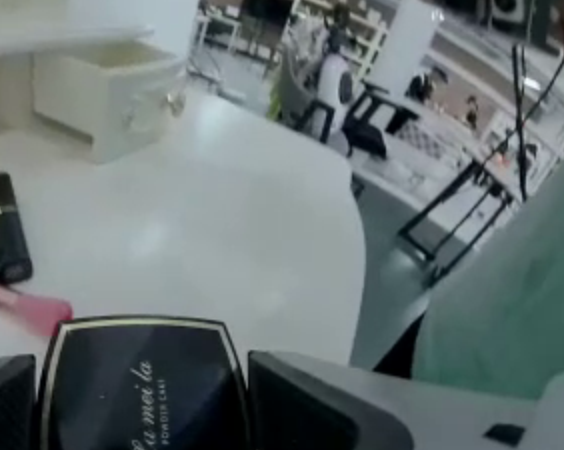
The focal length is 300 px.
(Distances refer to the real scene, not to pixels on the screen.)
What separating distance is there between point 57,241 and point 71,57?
145 mm

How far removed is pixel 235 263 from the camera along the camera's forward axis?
20.0cm

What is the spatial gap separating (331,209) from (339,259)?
0.232ft

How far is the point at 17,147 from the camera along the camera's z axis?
0.170 m

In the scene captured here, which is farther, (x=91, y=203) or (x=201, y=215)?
(x=201, y=215)

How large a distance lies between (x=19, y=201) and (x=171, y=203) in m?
0.109

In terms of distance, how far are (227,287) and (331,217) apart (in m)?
0.152

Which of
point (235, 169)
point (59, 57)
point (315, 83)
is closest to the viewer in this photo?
point (59, 57)

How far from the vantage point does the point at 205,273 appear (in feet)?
0.594

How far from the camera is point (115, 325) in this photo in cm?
8.8

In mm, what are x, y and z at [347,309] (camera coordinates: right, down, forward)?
(46, 57, 221)

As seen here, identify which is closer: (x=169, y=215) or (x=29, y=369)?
(x=29, y=369)

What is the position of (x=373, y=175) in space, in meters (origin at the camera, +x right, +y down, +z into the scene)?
(0.821, -0.433, 2.857)

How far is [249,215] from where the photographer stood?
24.6cm

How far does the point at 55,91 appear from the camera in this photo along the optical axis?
177 millimetres

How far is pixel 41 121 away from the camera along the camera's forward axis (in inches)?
7.49

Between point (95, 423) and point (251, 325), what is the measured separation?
0.106 meters

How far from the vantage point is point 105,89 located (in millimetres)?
175

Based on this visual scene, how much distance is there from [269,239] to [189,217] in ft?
0.207

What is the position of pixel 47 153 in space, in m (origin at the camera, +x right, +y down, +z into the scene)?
(-0.179, -0.058, 0.183)

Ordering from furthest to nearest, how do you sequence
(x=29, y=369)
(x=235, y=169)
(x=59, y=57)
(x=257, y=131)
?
1. (x=257, y=131)
2. (x=235, y=169)
3. (x=59, y=57)
4. (x=29, y=369)

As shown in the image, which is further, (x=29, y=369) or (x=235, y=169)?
(x=235, y=169)

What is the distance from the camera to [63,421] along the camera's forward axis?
0.068 m
